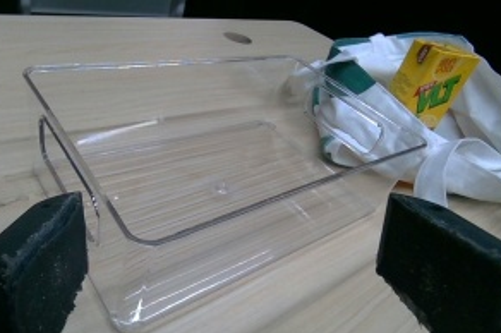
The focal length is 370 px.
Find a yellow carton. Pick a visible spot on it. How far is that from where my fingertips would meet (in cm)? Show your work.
Where the fingertips would meet: at (234, 210), depth ≈ 11.2 cm
Yellow carton: at (434, 72), depth ≈ 40.5 cm
Forward = object depth - fingertip depth = 40.5 - 11.2 = 29.3 cm
Right of the fingertips ≈ 24.9 cm
Down from the fingertips ≈ -13.3 cm
Straight-line distance = sqrt(forward^2 + right^2 + down^2) = sqrt(29.3^2 + 24.9^2 + (-13.3)^2) = 40.7 cm
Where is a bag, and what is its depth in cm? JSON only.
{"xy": [488, 158], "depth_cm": 35.7}
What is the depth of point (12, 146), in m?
0.290
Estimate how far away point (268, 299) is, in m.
0.241
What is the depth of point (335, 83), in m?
0.382
